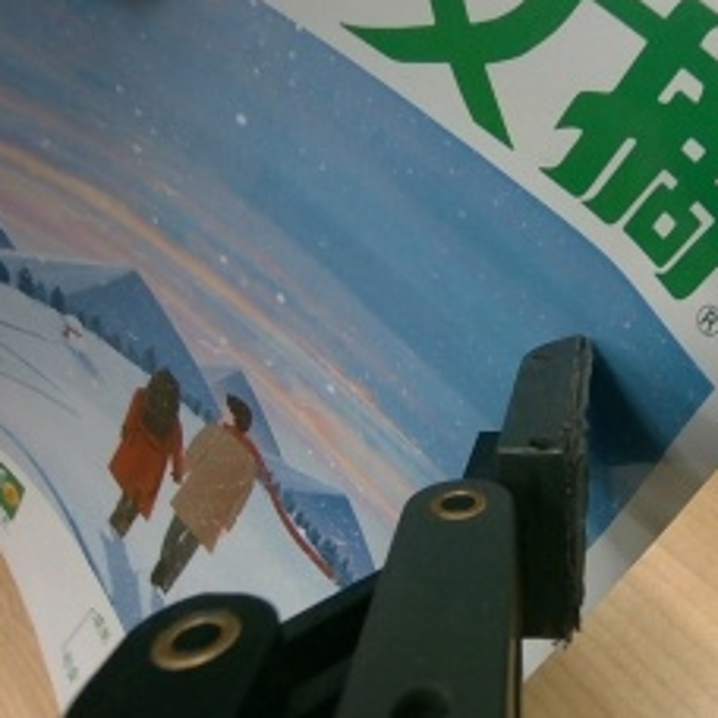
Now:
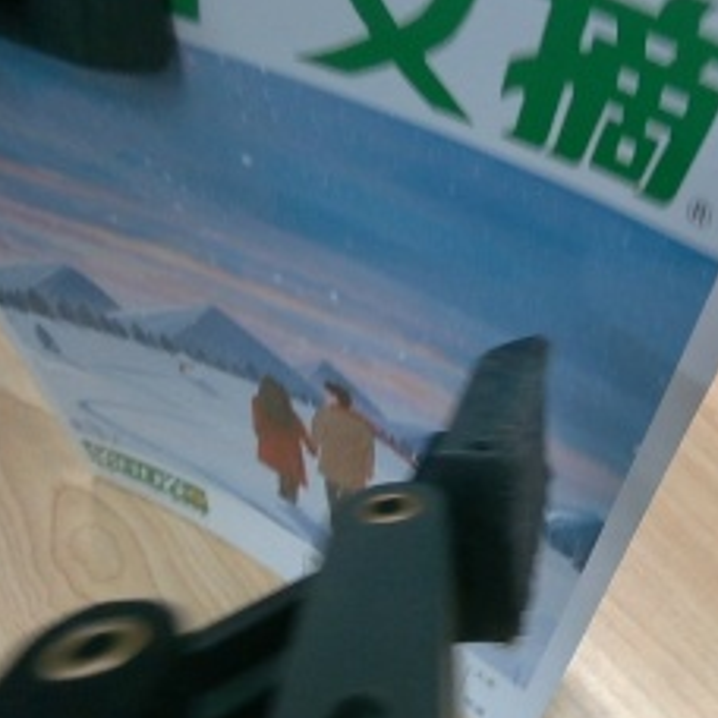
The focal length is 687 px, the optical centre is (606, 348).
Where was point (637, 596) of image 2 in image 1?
[690, 541]
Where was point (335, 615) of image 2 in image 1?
on the gripper
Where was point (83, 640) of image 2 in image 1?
on the gripper
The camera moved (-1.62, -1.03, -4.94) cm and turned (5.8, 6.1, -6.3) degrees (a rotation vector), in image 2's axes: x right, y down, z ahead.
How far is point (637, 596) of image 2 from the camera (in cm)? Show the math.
Same point in image 1: (690, 541)
Lens distortion: small
With the camera's turn undone = (690, 541) rotated by (-5.8, -6.1, 6.3) degrees = (592, 621)
Parallax in x = 592 - 637 = -45 px
Pixels from centre = 592 - 606 = -14 px
Depth = (focal length * move right - pixels from centre * move ahead) / parallax = (687 * (-1.62) - (-14) * (-4.94)) / (-45) = (-1112.94 - 69.16) / (-45) = -1182.1 / (-45) = 26.3 cm
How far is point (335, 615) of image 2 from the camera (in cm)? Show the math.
Same point in image 1: it moves with the camera, so can't triangulate
Depth ≈ 4.9 cm
